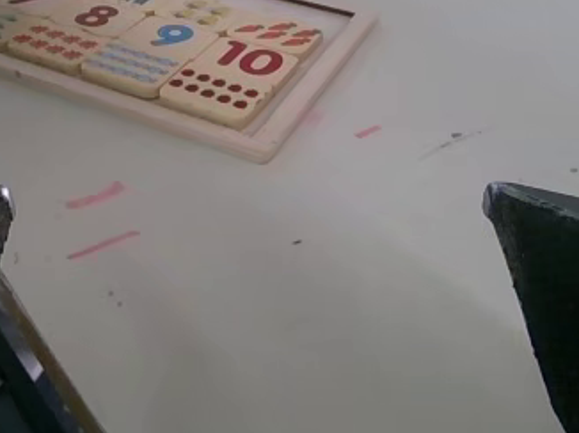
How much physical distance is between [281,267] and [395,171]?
0.199 ft

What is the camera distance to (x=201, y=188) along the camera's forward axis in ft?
0.71

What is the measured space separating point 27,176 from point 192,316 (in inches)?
3.01

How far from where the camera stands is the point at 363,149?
0.788 ft

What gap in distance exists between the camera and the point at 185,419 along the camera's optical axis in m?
0.15

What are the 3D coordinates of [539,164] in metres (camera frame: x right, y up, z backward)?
(0.082, 0.018, -0.244)

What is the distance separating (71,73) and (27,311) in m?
0.12

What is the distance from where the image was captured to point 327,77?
272 millimetres

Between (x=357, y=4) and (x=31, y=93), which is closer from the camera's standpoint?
(x=31, y=93)

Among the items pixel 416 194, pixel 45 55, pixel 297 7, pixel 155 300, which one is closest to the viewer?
pixel 155 300

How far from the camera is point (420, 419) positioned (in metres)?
0.16

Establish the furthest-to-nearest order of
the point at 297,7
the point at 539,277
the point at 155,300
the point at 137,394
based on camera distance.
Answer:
the point at 297,7 → the point at 155,300 → the point at 137,394 → the point at 539,277

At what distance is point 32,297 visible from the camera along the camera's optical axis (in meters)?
0.17

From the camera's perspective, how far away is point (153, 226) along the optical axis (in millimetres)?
200

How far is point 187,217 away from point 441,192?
81 mm

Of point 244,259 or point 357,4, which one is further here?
point 357,4

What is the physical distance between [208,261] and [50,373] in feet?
0.17

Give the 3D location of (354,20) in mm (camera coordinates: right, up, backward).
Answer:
(28, 87, -310)

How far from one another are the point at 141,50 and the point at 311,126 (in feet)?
0.25

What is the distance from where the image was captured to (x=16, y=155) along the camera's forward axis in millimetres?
218

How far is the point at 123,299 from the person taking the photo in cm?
17.9

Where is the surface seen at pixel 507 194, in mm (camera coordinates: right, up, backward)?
(29, 3, -99)

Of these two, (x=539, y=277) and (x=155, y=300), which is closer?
(x=539, y=277)
